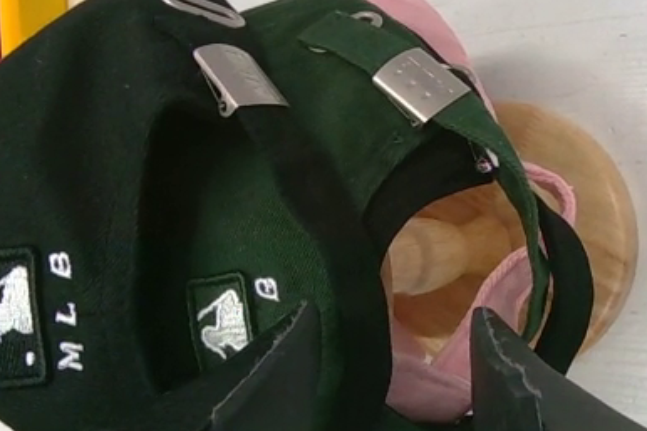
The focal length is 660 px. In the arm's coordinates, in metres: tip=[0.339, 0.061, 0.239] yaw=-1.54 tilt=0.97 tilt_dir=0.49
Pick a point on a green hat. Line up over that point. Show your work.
Green hat: pixel (180, 166)
Where the gripper would land: (399, 319)
Gap right in the picture ≈ -0.048 m
Gap up in the picture ≈ 0.034 m
Picture right, in the arm's axes = (cos(yaw), sin(yaw)) = (cos(-1.54), sin(-1.54)) = (0.031, -1.000)
Picture up, in the arm's axes = (-sin(yaw), cos(yaw)) = (1.000, 0.031)
Move = gap right * picture right + gap up * picture up = -0.048 * (0.031, -1.000) + 0.034 * (1.000, 0.031) = (0.033, 0.049) m
Goal = tip + move = (0.339, 0.061) + (0.033, 0.049) = (0.372, 0.110) m
Length of the move = sqrt(0.033^2 + 0.049^2) = 0.059 m
Lined up before the move (within 0.02 m)? 0.059 >= 0.02, so no
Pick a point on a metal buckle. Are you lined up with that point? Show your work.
Metal buckle: pixel (423, 88)
Where the gripper would land: (399, 319)
Gap right in the picture ≈ -0.009 m, after correcting for the viewing angle (in raw pixels, the point is right of the landing spot)
Gap up in the picture ≈ 0.057 m
Picture right, in the arm's axes = (cos(yaw), sin(yaw)) = (cos(-1.54), sin(-1.54)) = (0.031, -1.000)
Picture up, in the arm's axes = (-sin(yaw), cos(yaw)) = (1.000, 0.031)
Move = gap right * picture right + gap up * picture up = -0.009 * (0.031, -1.000) + 0.057 * (1.000, 0.031) = (0.057, 0.011) m
Goal = tip + move = (0.339, 0.061) + (0.057, 0.011) = (0.396, 0.072) m
Length of the move = sqrt(0.057^2 + 0.011^2) = 0.058 m
Lined up (within 0.02 m)? 0.058 >= 0.02, so no
